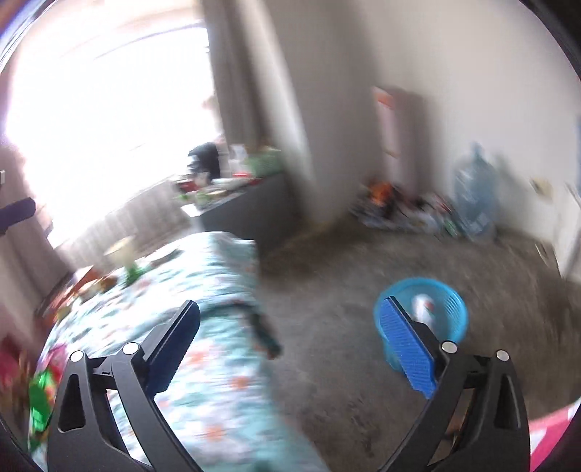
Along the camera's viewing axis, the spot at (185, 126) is 78.7 inches out.
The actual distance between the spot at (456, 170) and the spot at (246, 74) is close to 54.8 inches.
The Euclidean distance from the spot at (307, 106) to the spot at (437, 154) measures 33.3 inches.
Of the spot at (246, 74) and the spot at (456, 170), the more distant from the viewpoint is the spot at (246, 74).
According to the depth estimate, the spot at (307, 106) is 43.6 inches from the camera.
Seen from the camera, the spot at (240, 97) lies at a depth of 48.1 inches.
